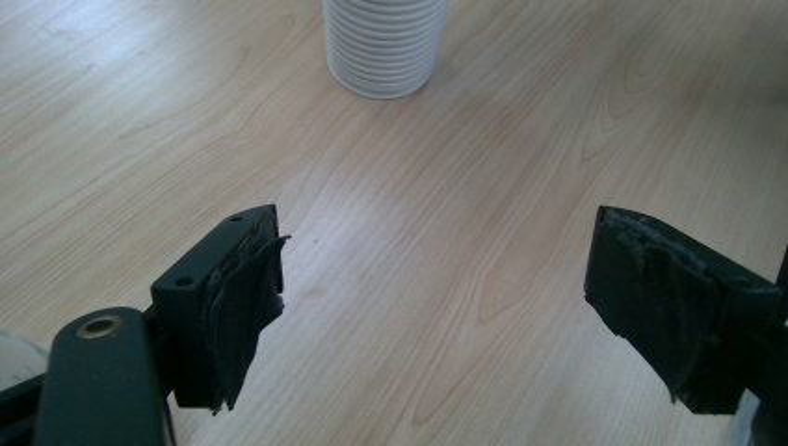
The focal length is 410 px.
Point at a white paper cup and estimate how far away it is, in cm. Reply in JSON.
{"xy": [383, 32], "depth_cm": 21.6}
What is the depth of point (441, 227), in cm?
22.7
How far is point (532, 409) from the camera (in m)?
0.19
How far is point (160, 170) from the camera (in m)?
0.23
